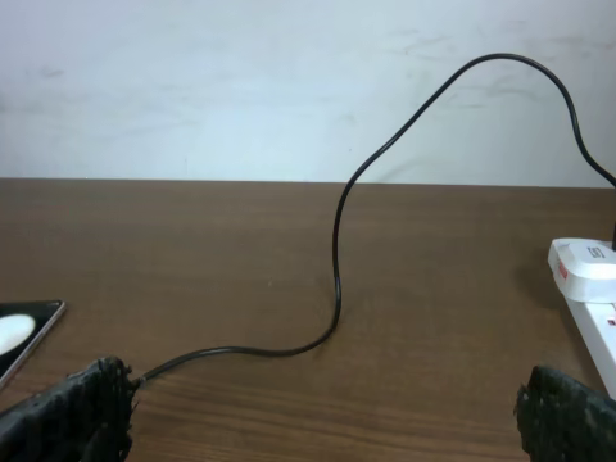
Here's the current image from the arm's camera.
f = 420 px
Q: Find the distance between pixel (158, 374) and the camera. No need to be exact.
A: The depth is 0.33 m.
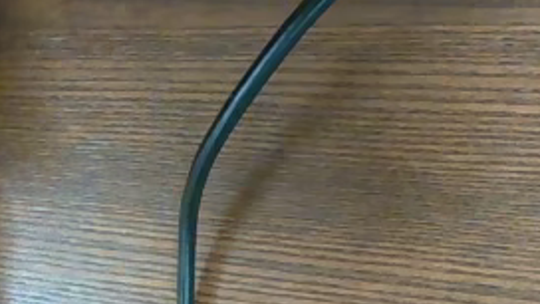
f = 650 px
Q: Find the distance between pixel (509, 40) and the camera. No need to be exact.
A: The depth is 0.15 m.
